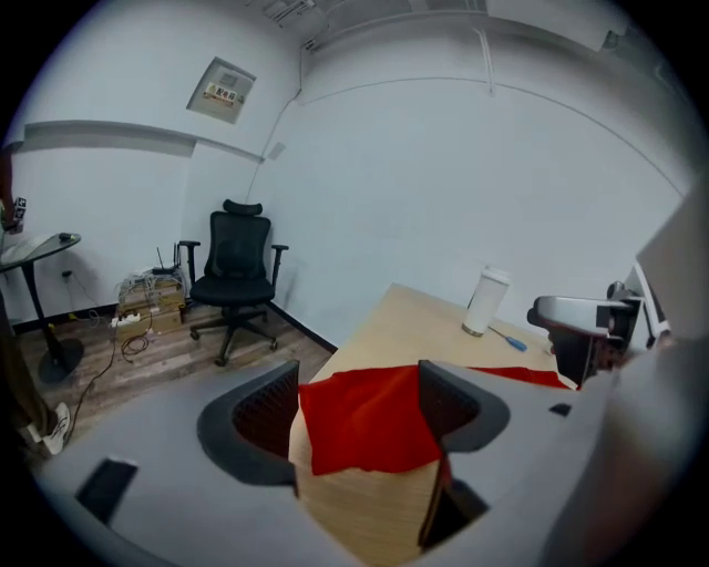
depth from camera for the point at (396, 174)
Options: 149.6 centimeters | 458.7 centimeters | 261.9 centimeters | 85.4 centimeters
85.4 centimeters
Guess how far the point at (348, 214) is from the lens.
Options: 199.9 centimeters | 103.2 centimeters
103.2 centimeters
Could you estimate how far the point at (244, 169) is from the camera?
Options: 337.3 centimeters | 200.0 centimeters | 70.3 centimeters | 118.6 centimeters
118.6 centimeters
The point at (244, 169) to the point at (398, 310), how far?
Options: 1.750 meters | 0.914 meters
1.750 meters
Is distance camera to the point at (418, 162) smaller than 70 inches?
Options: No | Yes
Yes
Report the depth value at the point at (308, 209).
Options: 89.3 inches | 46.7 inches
46.7 inches
